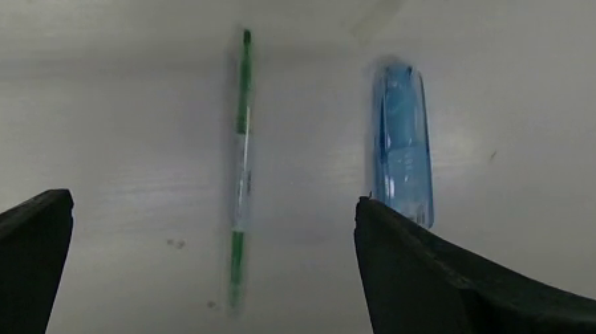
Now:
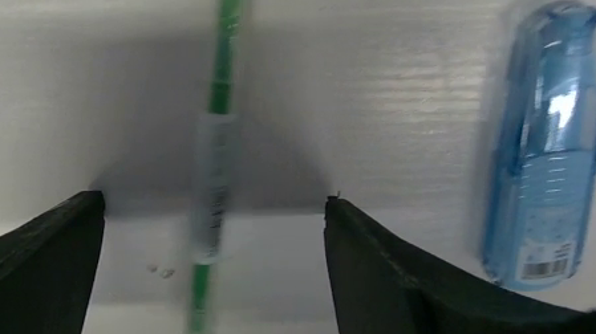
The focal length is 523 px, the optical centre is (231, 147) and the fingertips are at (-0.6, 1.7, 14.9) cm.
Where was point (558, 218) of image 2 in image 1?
[414, 186]
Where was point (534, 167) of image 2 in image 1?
[394, 155]
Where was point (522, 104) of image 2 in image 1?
[381, 119]
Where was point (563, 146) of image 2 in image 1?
[408, 142]
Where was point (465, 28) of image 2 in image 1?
[346, 77]
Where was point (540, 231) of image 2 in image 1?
[405, 195]
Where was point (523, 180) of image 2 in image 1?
[389, 163]
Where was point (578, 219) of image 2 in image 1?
[426, 187]
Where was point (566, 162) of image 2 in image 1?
[411, 152]
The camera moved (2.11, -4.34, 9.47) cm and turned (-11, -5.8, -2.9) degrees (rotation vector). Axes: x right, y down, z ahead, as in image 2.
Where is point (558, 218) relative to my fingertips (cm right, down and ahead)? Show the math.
In image 1: (414, 186)
Lens distortion: small
Corrected for the turn = (414, 186) rotated by (11, 5.8, 2.9) degrees = (477, 96)
Parallax in y = 96 - 218 = -122 px
Pixels from centre = 96 - 147 = -51 px
Depth = (focal length · move down - pixels from centre · move ahead) / parallax = (523 · (-4.34) - (-51) · 9.47) / (-122) = (-2269.82 - (-482.97)) / (-122) = -1786.85 / (-122) = 14.6 cm
Right of the camera = (x - centre x) · depth / focal length = (558 - 231) · 14.6 / 523 = 9.1 cm
Down from the camera = (y - centre y) · depth / focal length = (218 - 147) · 14.6 / 523 = 2.0 cm
Offset = (right, down, depth) - fingertips = (9.1, 2.0, 14.6) - (-0.6, 1.7, 14.9) = (9.7, 0.3, -0.3) cm
Would closing now pinch that exact spot? no
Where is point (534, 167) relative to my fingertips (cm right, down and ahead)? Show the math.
In image 1: (394, 155)
Lens distortion: small
Corrected for the turn = (394, 155) rotated by (11, 5.8, 2.9) degrees = (459, 62)
Parallax in y = 62 - 167 = -105 px
Pixels from centre = 62 - 147 = -85 px
Depth = (focal length · move down - pixels from centre · move ahead) / parallax = (523 · (-4.34) - (-85) · 9.47) / (-105) = (-2269.82 - (-804.95)) / (-105) = -1464.87 / (-105) = 14.0 cm
Right of the camera = (x - centre x) · depth / focal length = (534 - 231) · 14.0 / 523 = 8.1 cm
Down from the camera = (y - centre y) · depth / focal length = (167 - 147) · 14.0 / 523 = 0.5 cm
Offset = (right, down, depth) - fingertips = (8.1, 0.5, 14.0) - (-0.6, 1.7, 14.9) = (8.7, -1.2, -0.9) cm
Would closing now pinch that exact spot? no
